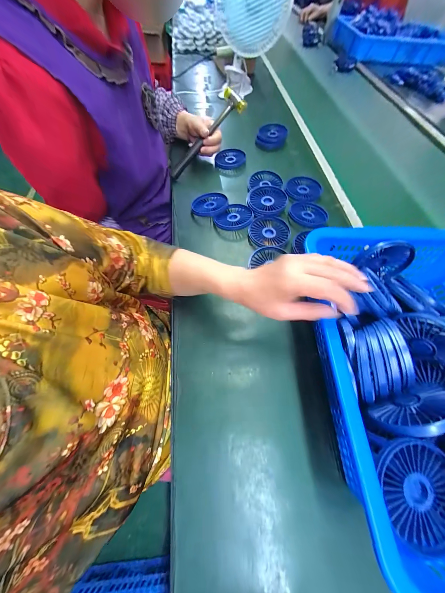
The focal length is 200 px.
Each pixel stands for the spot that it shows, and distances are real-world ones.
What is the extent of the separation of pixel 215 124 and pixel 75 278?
54.3 cm

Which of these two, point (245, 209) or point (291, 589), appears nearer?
point (291, 589)

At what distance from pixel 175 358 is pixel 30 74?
1.396 ft

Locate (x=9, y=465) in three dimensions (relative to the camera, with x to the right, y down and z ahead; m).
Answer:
(-0.143, 0.113, 0.136)

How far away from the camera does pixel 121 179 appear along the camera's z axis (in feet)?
1.492

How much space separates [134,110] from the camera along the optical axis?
382mm

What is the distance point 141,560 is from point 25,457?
1013mm

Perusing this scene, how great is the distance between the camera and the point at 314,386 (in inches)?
12.31

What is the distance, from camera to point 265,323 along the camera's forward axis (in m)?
0.357

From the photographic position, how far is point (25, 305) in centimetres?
15.1

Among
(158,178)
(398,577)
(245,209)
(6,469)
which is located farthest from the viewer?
(158,178)

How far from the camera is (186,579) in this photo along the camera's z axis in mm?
225

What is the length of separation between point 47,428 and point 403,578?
29.1 cm

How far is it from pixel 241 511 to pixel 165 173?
688mm

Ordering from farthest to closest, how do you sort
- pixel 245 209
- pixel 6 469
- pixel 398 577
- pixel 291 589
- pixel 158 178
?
1. pixel 158 178
2. pixel 245 209
3. pixel 291 589
4. pixel 398 577
5. pixel 6 469

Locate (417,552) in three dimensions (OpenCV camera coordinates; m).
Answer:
(0.169, 0.223, 0.177)

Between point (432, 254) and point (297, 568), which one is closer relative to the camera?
point (297, 568)

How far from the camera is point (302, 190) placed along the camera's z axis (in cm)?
51.0

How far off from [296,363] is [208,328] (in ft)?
0.513

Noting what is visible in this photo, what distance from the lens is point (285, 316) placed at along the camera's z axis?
23.2 centimetres

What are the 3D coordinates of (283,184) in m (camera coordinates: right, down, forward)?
(0.154, -0.280, 0.513)

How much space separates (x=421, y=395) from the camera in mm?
233
